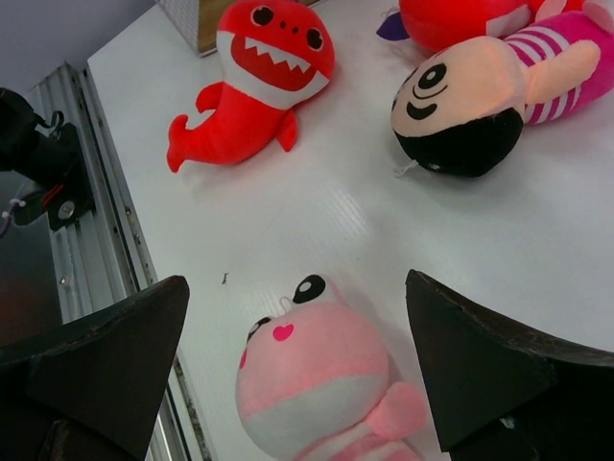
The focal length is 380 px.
How far does the pink striped animal near [317, 385] sit from the gripper fingertips? 10.9 centimetres
